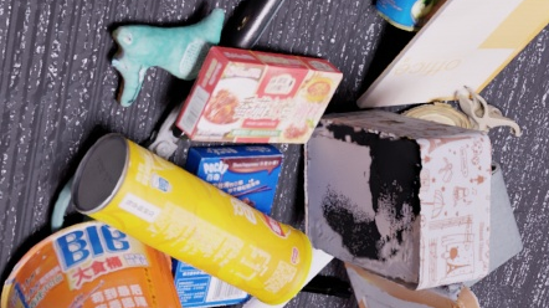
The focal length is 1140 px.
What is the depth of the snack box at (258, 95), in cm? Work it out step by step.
Opposite edges: (189, 92), (326, 107)
Actual span across the view ≈ 11.6 cm
Span in the image = √((326 − 189)² + (107 − 92)²) = 138 px
Depth = focal length × actual span ÷ span in the image = 1140 × 11.6 ÷ 138 = 95.8 cm
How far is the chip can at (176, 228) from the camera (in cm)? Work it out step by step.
Opposite edges: (78, 164), (306, 278)
Actual span across the view ≈ 21.2 cm
Span in the image = √((306 − 78)² + (278 − 164)²) = 255 px
Depth = focal length × actual span ÷ span in the image = 1140 × 21.2 ÷ 255 = 94.8 cm
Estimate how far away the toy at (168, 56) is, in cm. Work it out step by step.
Opposite edges: (111, 60), (219, 41)
Actual span across the view ≈ 8.8 cm
Span in the image = √((219 − 111)² + (60 − 41)²) = 110 px
Depth = focal length × actual span ÷ span in the image = 1140 × 8.8 ÷ 110 = 91.2 cm
